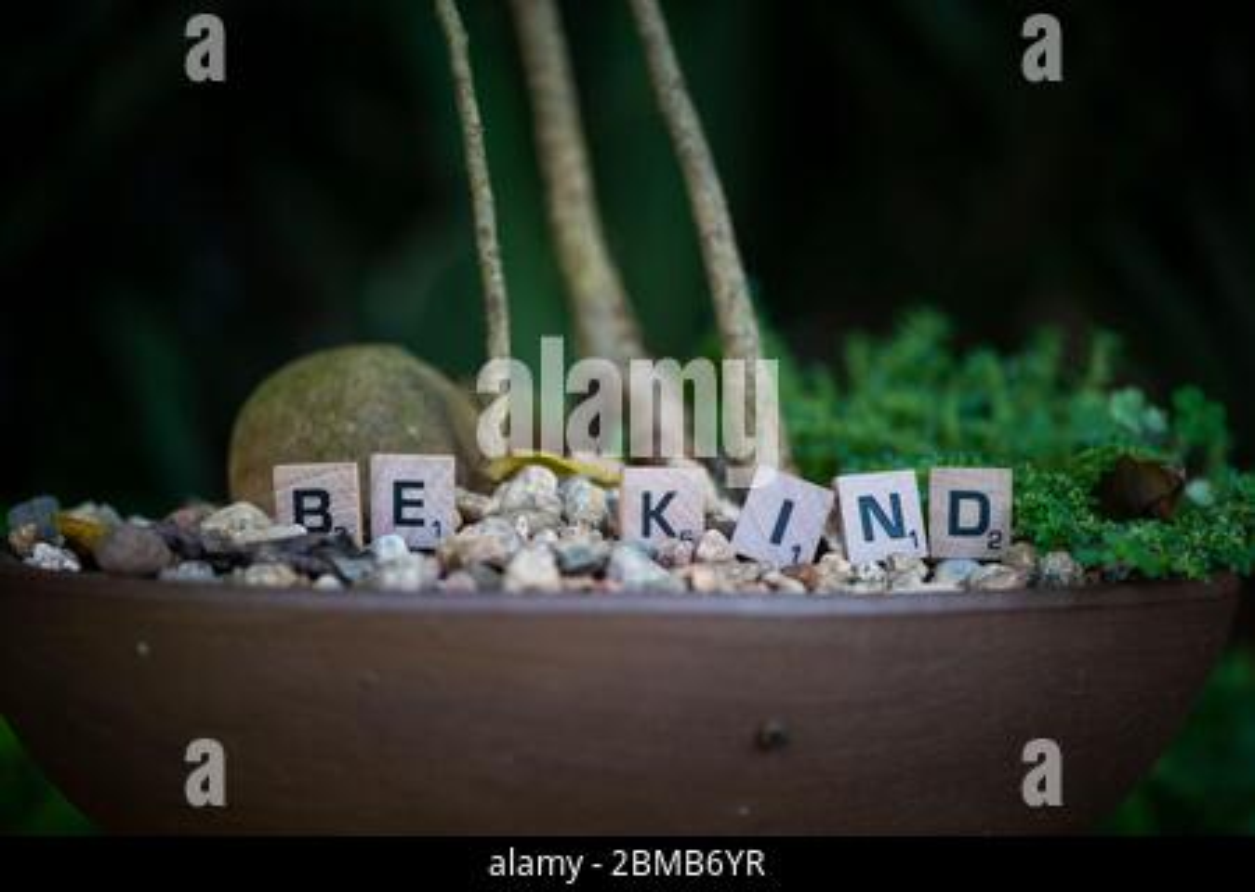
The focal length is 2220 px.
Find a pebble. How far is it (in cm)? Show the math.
Pixel: (483, 544)
Edge pixels: (439, 553), (522, 536)
Span in the image = √((522 - 439)² + (553 - 536)²) = 85 px
Real span ≈ 1.8 cm
Depth = focal length × real span / span in the image = 2220 × 1.8 / 85 = 47.0 cm
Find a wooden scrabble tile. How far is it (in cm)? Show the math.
Pixel: (782, 519)
Edge pixels: (748, 556), (812, 483)
Span in the image = √((812 - 748)² + (556 - 483)²) = 97 px
Real span ≈ 2.1 cm
Depth = focal length × real span / span in the image = 2220 × 2.1 / 97 = 48.1 cm
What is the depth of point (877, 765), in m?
0.43
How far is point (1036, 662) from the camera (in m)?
0.44
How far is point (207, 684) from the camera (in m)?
0.43
